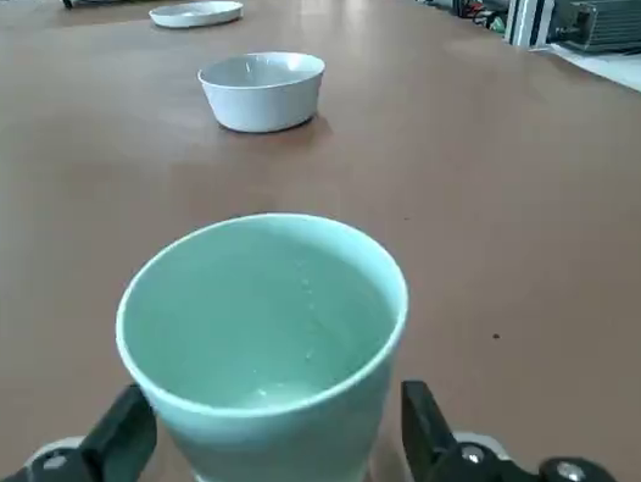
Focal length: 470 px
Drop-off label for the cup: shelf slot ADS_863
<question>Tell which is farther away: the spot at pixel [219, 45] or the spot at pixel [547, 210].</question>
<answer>spot at pixel [219, 45]</answer>
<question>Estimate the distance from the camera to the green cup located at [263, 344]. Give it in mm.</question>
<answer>174</answer>
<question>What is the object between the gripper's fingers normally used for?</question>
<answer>It is a cup, normally used for holding drinks.</answer>
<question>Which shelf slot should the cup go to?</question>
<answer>The cup should go to shelf slot ADS_863.</answer>
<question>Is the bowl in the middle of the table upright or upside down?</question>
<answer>The bowl is upright, with its open side facing up.</answer>
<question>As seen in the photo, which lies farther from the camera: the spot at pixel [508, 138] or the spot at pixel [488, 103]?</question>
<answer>spot at pixel [488, 103]</answer>
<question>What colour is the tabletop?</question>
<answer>The tabletop is brown.</answer>
